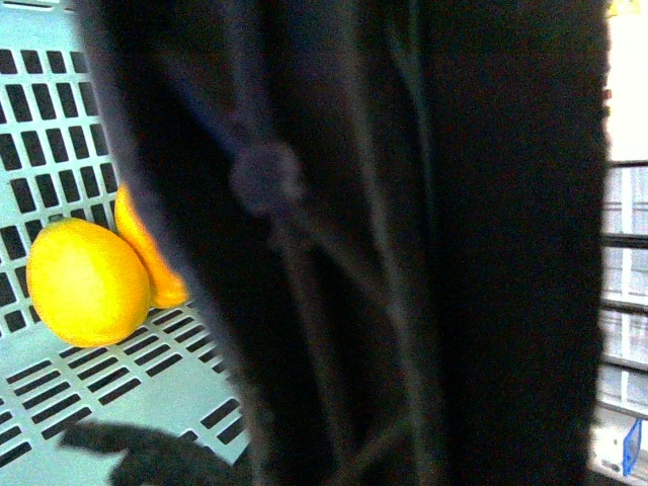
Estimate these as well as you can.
how far is it the surface at 26,120 to the surface at 123,374
Give it in centimeters. Just the number.
16.7

Tell me the distance from the camera to the surface at 123,374. Give it in centimeters. Just the number.
24.8

Please tell me the depth of the surface at 26,120 as seen from the camera. Give it in centimeters. Just the number.
24.6

Please tell me the depth of the surface at 18,188 as seen from the camera. Give it in centimeters. Just the number.
24.8

